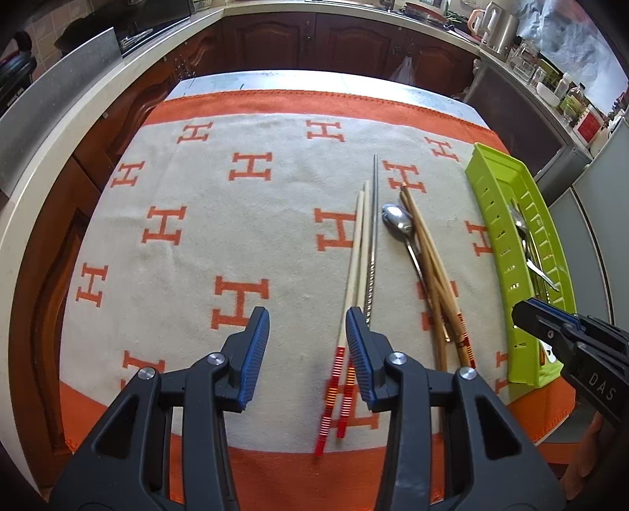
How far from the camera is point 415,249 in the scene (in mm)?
211

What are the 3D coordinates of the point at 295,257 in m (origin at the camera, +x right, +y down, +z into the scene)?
(-0.011, 0.009, 0.203)

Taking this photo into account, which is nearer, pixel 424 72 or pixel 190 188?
pixel 190 188

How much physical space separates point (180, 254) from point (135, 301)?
0.06 meters

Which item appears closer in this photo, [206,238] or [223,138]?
[206,238]

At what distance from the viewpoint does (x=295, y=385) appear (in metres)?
0.16

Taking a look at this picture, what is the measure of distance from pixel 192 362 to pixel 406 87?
0.56m

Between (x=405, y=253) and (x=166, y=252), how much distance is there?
0.22 meters

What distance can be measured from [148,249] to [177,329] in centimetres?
8.5

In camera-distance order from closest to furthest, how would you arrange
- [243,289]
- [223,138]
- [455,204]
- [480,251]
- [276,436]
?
[276,436] → [243,289] → [480,251] → [455,204] → [223,138]

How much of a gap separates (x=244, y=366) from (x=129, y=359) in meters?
0.16

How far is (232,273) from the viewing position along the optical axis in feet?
0.64

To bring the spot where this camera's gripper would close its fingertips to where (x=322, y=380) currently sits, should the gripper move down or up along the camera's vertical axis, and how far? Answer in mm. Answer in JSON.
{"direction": "down", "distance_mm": 64}

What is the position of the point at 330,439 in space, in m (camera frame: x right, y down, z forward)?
(0.016, 0.144, 0.138)

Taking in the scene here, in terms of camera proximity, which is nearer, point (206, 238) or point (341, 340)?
point (341, 340)

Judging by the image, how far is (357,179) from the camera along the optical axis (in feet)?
0.81

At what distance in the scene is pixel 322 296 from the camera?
190 mm

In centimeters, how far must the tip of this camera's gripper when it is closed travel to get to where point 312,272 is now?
6.9

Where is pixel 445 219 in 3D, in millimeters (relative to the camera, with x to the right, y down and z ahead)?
(150, -30, 233)

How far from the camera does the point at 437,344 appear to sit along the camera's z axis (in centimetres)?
17.2

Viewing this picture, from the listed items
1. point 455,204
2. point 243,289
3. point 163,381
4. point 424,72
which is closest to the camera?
point 163,381

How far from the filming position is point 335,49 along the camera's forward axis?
0.72m

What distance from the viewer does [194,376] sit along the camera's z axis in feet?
0.22

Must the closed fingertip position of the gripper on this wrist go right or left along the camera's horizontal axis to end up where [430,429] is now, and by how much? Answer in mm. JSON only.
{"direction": "right", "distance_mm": 33}

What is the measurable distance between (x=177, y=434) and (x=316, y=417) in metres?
0.11

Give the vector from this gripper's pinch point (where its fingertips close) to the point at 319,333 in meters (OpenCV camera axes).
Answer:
(0.008, 0.031, 0.046)

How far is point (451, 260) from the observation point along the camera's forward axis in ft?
0.69
